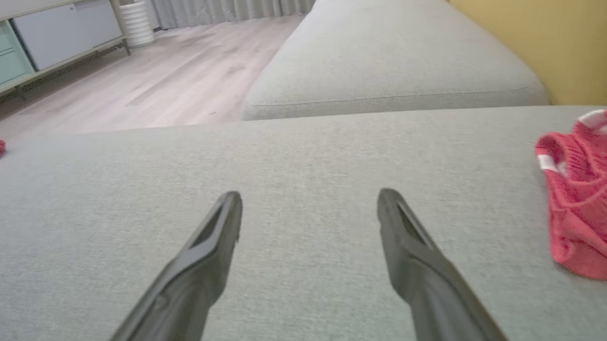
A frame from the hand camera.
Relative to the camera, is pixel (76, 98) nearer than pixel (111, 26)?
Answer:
Yes.
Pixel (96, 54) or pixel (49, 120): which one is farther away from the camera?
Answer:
pixel (96, 54)
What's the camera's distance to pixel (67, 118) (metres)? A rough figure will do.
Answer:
1.7
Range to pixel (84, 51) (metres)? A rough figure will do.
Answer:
2.4
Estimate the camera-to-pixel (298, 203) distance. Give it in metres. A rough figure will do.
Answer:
0.3
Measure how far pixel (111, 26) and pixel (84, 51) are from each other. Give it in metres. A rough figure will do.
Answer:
0.4
